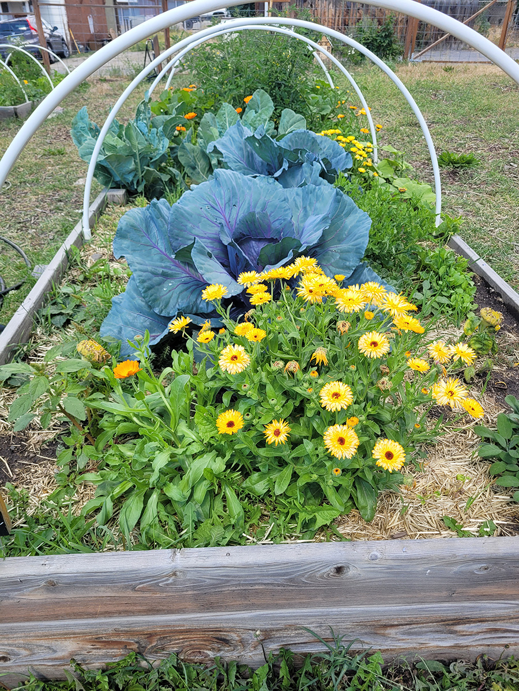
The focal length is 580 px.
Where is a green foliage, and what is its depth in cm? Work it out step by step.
Location: (457, 160)
Edge pixels: (438, 159), (480, 161)
Size in the image = √((480 − 438)² + (161 − 159)²) = 42 px
Physical size ≈ 21.4 cm
Depth = focal length × physical size ÷ size in the image = 580 × 21.4 ÷ 42 = 295.5 cm
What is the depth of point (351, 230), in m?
1.571
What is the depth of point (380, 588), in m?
1.175
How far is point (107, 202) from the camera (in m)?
2.372
